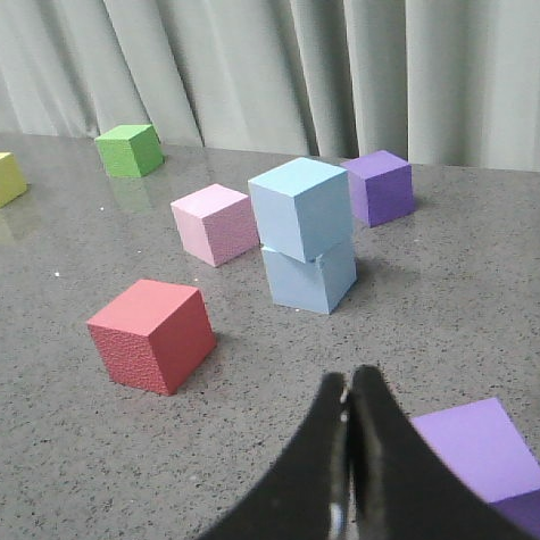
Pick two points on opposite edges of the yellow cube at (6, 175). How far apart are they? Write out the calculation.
Real size ~ 7.1 cm
Edges: (6, 152), (6, 202)
Size in pixels = 202 - 152 = 50 px
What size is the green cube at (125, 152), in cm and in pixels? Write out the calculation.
Real size ~ 8.3 cm
Edges: (103, 160), (158, 141)
Size in pixels = sqrt((158 - 103)**2 + (160 - 141)**2) = 58 px
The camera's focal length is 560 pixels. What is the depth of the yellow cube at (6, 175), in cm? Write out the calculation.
Distance from the camera = focal length * real size / size in pixels = 560 * 7.1 / 50 = 79.5 cm
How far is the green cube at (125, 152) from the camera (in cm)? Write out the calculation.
Distance from the camera = focal length * real size / size in pixels = 560 * 8.3 / 58 = 80.1 cm
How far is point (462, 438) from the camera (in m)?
0.295
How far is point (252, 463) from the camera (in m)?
0.372
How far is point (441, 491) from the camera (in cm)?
7.1
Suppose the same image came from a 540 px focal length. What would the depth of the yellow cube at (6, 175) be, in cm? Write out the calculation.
Distance from the camera = focal length * real size / size in pixels = 540 * 7.1 / 50 = 76.7 cm
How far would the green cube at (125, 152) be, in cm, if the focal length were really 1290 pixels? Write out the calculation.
Distance from the camera = focal length * real size / size in pixels = 1290 * 8.3 / 58 = 184.6 cm
